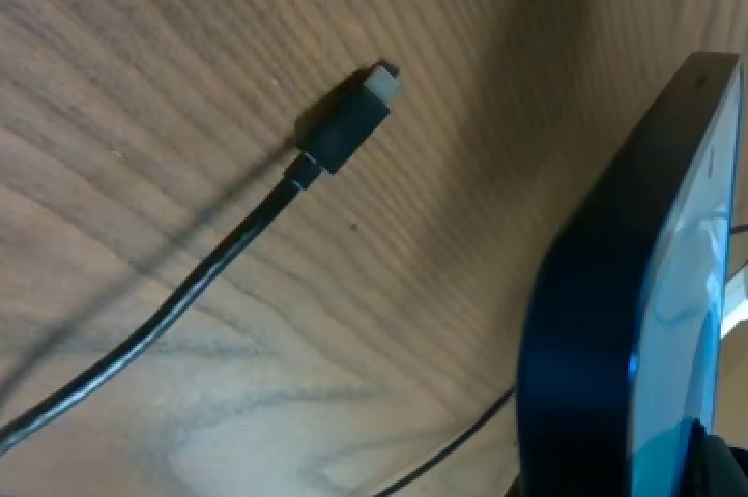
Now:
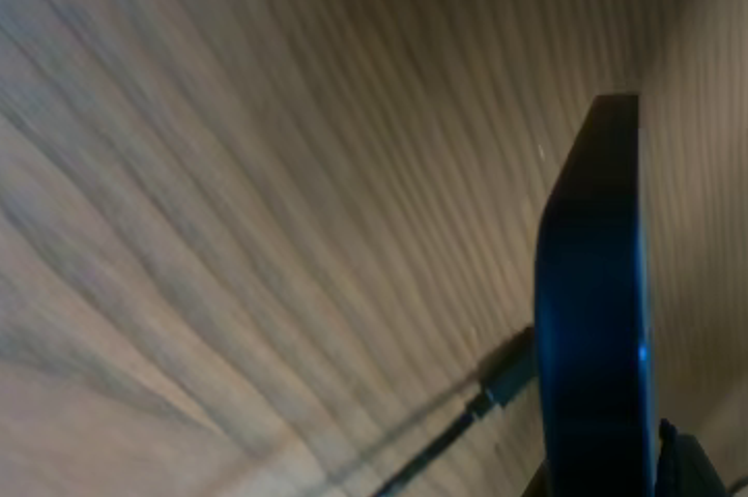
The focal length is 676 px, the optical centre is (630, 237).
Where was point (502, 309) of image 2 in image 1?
[305, 51]
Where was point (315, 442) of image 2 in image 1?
[93, 224]
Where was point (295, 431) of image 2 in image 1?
[54, 212]
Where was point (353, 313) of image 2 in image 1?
[75, 52]
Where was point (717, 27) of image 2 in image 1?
out of view
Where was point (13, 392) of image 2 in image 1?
out of view
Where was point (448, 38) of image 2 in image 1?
out of view
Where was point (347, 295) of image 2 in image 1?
[51, 23]
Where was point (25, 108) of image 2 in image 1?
out of view
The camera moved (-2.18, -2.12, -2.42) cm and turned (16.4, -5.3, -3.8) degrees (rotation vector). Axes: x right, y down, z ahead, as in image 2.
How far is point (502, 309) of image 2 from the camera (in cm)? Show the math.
Match in image 1: (305, 51)
Lens distortion: small
Without the rotation = (305, 51) rotated by (-16.4, 5.3, 3.8) degrees = (396, 235)
Disparity in x = 396 - 502 = -106 px
Pixels from centre = 396 - 630 = -234 px
Depth = (focal length * move right - pixels from centre * move ahead) / disparity = (676 * (-2.18) - (-234) * (-2.42)) / (-106) = (-1473.68 - 566.28) / (-106) = -2039.96 / (-106) = 19.2 cm
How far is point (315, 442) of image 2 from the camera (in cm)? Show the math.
Match in image 1: (93, 224)
Lens distortion: too large to triangulate
Estimated depth ~ 17.7 cm
